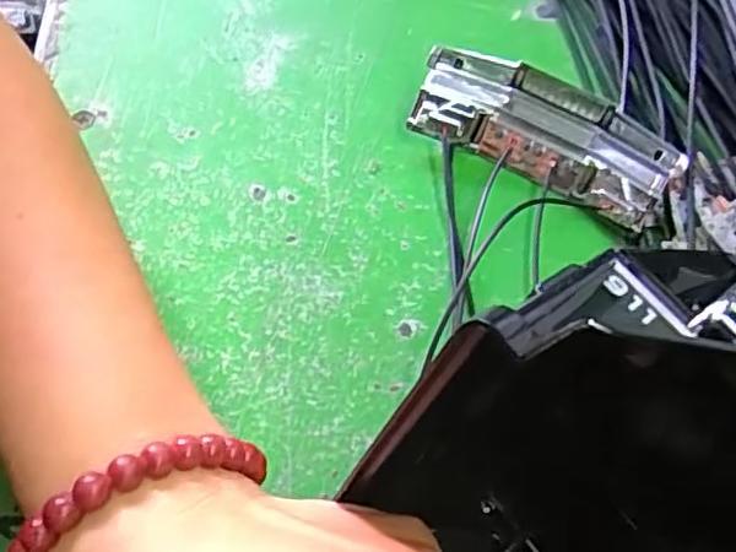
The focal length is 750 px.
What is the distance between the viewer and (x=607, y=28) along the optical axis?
1.059ft

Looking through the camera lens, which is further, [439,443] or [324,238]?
[324,238]

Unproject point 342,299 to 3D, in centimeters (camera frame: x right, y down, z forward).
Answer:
(-0.9, 0.8, 26.2)

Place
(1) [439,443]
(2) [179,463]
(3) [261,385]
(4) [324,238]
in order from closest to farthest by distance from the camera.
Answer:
(2) [179,463]
(1) [439,443]
(3) [261,385]
(4) [324,238]

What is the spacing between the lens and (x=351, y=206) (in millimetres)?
279

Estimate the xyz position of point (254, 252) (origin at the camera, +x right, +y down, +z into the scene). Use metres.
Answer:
(-0.041, -0.009, 0.270)

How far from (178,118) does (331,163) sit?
64 mm

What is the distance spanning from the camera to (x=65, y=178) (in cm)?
22.7

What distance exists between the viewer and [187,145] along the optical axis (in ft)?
0.956

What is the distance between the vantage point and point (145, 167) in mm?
286

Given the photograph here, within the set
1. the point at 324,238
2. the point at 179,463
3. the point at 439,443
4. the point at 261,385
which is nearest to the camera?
the point at 179,463

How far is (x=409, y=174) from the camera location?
0.941 ft

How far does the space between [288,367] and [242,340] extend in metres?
0.019

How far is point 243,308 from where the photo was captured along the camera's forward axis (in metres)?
0.260

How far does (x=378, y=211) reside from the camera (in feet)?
0.915

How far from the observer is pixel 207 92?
11.89 inches

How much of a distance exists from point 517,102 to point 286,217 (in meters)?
0.099

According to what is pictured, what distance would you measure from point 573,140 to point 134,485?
7.94 inches

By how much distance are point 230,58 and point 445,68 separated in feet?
0.302

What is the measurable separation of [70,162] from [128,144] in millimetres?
61

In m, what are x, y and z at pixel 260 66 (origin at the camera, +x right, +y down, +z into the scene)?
(-0.044, -0.087, 0.309)

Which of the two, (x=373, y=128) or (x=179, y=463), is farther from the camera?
(x=373, y=128)

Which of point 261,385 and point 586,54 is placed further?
point 586,54
